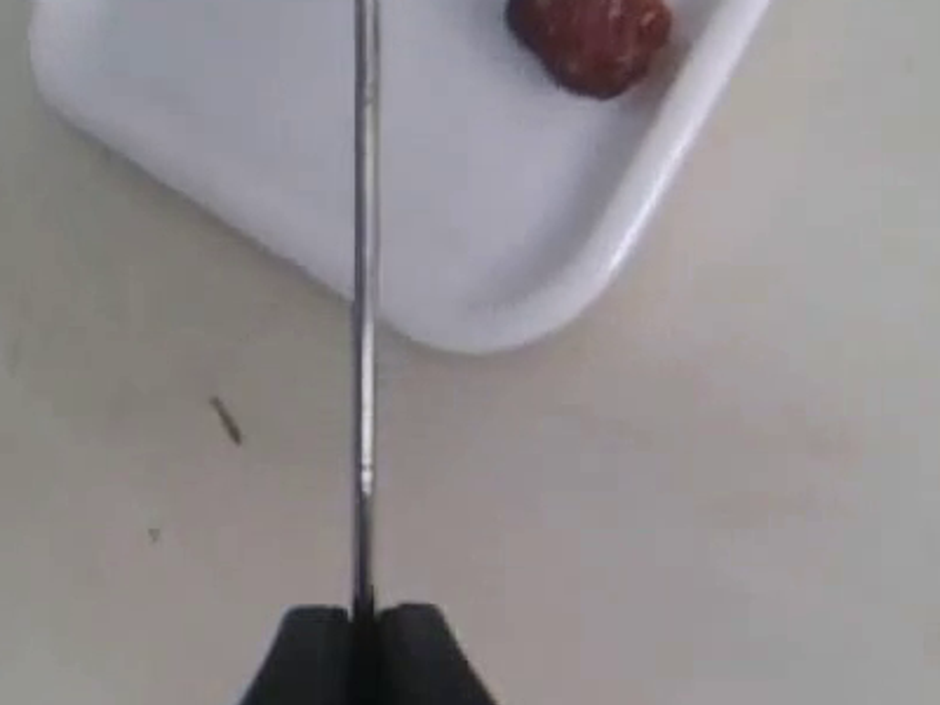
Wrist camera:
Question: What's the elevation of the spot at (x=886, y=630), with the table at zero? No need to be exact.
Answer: about 0 cm

